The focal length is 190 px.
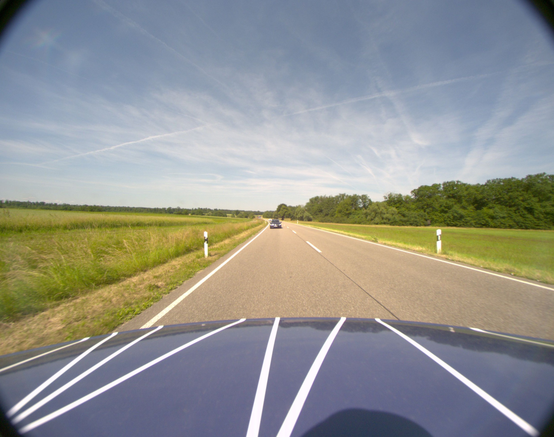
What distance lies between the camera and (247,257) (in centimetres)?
862

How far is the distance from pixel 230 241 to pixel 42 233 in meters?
10.2

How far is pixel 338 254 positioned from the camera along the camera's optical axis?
343 inches

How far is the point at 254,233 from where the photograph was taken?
21.5m

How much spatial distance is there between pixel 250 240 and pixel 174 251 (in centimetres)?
704

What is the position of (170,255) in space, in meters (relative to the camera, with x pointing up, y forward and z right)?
(-1.43, 7.97, -4.41)

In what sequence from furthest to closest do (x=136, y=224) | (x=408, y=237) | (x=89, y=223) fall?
(x=408, y=237), (x=136, y=224), (x=89, y=223)

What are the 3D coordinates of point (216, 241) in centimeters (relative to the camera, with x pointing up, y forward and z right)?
(-145, 1390, -438)

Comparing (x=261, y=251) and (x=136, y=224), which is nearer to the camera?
(x=261, y=251)

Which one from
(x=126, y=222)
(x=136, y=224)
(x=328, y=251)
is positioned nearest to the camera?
(x=328, y=251)

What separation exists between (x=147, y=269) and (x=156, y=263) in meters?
0.44

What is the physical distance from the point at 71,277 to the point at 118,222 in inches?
599

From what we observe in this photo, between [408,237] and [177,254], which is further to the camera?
[408,237]

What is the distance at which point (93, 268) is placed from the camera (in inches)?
196

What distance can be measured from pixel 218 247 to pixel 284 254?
4621 mm

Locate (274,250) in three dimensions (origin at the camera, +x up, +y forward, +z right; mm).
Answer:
(-1552, 10163, -209)

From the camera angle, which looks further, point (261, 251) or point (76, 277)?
point (261, 251)

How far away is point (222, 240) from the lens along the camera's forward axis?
1493 cm

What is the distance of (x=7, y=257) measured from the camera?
5285 millimetres

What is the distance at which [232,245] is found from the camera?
40.8ft

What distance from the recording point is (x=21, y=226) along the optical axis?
10.3 metres

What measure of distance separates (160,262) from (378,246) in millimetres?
10828

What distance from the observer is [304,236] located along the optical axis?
17.4 m
